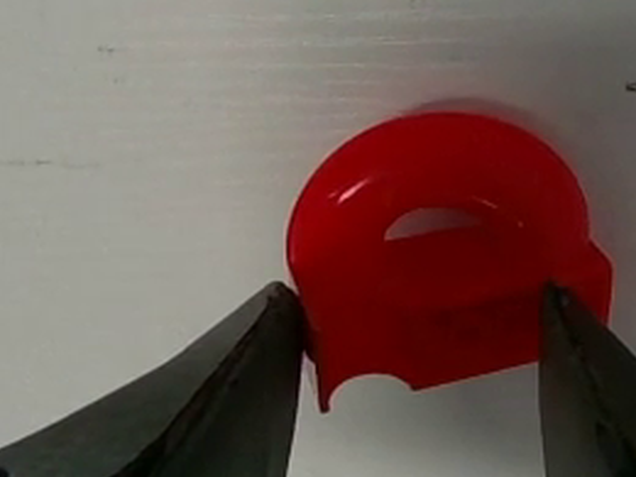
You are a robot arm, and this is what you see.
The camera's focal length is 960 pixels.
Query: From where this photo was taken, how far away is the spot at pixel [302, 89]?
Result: The estimated depth of the spot at pixel [302, 89] from the camera is 15.6 centimetres.
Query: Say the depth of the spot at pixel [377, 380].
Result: Along the camera's viewing axis, the spot at pixel [377, 380] is 18.5 centimetres out.
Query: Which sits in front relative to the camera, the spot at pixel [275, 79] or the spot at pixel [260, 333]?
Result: In the comparison between the spot at pixel [275, 79] and the spot at pixel [260, 333], the closer to the camera is the spot at pixel [260, 333].
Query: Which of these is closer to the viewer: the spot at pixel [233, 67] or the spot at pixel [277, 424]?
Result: When the spot at pixel [233, 67] and the spot at pixel [277, 424] are compared by distance to the camera, the closer is the spot at pixel [277, 424].
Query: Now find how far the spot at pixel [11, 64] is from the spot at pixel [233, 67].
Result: The distance of the spot at pixel [233, 67] from the spot at pixel [11, 64] is about 4.0 centimetres.
